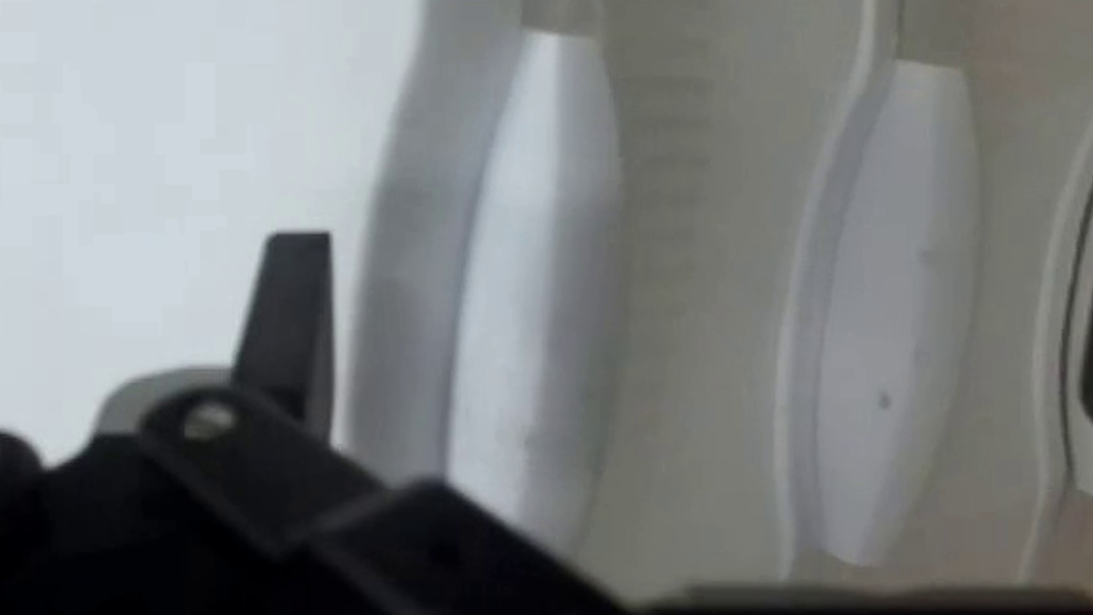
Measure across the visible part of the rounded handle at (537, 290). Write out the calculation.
Real size ≈ 2.0 cm
Endpoints: (466, 284), (618, 298)
Apparent size = √((618 - 466)² + (298 - 284)²) = 153 px
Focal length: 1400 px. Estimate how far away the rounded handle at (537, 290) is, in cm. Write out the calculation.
Depth = focal length × real size / apparent size = 1400 × 2.0 / 153 = 18.3 cm
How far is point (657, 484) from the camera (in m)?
0.208
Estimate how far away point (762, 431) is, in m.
0.221
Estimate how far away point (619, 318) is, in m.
0.186
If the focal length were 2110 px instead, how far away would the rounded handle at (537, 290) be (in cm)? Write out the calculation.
Depth = focal length × real size / apparent size = 2110 × 2.0 / 153 = 27.6 cm
